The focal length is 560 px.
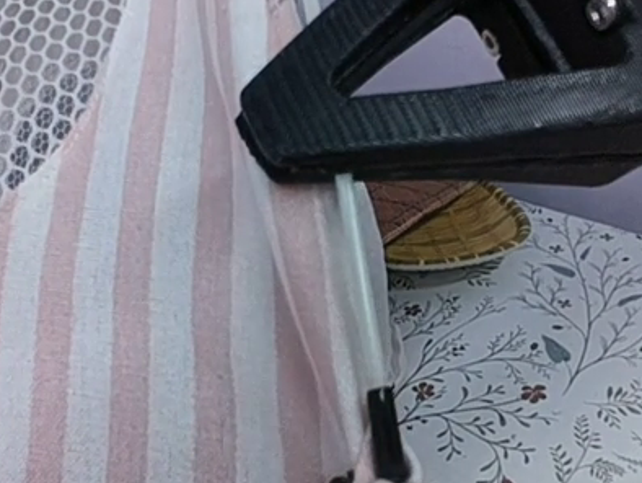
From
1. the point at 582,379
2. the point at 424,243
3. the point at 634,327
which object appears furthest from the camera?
the point at 424,243

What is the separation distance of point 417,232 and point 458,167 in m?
0.437

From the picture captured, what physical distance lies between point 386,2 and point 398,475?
77 mm

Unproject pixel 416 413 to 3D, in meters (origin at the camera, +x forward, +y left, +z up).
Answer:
(0.349, -0.061, -0.113)

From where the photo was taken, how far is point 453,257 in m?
0.488

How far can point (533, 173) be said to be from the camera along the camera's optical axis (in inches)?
4.11

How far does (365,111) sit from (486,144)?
0.065 ft

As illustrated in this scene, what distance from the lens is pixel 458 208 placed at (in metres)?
0.546

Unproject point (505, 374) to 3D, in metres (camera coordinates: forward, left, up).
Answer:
(0.368, -0.128, -0.094)

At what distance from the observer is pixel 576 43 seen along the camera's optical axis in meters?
0.090

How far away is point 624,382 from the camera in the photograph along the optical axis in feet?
1.121

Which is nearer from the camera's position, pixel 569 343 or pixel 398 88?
pixel 569 343

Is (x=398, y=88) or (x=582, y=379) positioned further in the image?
(x=398, y=88)

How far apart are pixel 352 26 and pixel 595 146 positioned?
0.046 m

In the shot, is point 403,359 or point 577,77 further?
point 403,359

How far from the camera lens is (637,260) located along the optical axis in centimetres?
46.6

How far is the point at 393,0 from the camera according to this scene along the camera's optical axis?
0.287ft

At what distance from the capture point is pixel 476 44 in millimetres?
592

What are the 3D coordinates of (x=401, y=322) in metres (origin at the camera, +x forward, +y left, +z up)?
(0.433, -0.063, -0.064)

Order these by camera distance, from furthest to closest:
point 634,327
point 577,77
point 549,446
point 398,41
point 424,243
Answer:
1. point 424,243
2. point 634,327
3. point 549,446
4. point 398,41
5. point 577,77

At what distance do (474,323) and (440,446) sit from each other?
0.411 feet

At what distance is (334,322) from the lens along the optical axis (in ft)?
0.216

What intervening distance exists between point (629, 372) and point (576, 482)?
0.110 meters
